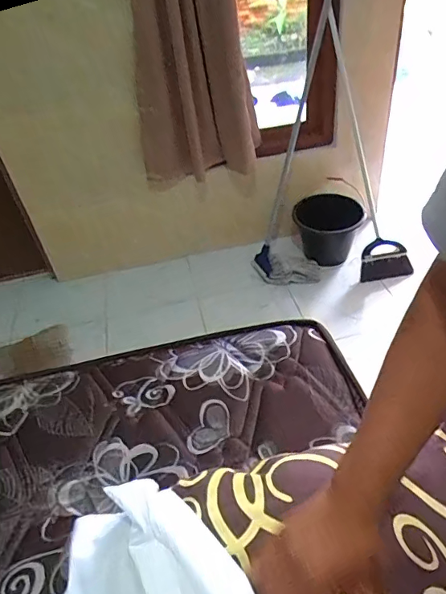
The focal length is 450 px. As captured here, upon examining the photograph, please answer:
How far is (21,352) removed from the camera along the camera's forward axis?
1.690 meters

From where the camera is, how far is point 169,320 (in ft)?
6.312

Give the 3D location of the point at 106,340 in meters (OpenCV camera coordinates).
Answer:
(-0.473, 0.176, 1.854)

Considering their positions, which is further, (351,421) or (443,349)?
(351,421)

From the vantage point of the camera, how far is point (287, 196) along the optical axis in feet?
5.607

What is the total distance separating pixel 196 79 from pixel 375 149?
82.4 centimetres

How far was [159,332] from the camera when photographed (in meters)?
1.923

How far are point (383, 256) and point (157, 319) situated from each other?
3.158ft

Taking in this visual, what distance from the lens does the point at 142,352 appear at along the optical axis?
97.1 centimetres

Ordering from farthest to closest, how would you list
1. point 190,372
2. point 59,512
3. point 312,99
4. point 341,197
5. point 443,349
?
1. point 341,197
2. point 312,99
3. point 190,372
4. point 59,512
5. point 443,349

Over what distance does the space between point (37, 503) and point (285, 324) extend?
21.83 inches

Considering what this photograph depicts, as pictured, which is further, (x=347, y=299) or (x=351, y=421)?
(x=347, y=299)

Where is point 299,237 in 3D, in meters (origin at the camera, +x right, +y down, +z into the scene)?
(0.323, -0.254, 1.870)

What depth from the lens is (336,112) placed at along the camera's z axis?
1.575 m

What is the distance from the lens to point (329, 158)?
5.553 ft

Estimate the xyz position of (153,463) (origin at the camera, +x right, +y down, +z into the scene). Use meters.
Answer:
(-0.115, 0.278, 0.768)

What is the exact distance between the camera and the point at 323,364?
0.884 m

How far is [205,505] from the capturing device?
577mm

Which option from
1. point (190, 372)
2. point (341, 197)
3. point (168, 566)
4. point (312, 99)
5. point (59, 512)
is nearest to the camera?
point (168, 566)

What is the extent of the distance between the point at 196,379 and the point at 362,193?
48.82 inches

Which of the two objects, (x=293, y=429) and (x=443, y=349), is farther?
(x=293, y=429)

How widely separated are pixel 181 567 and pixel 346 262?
1.501 m

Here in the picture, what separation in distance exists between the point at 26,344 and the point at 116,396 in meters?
0.986
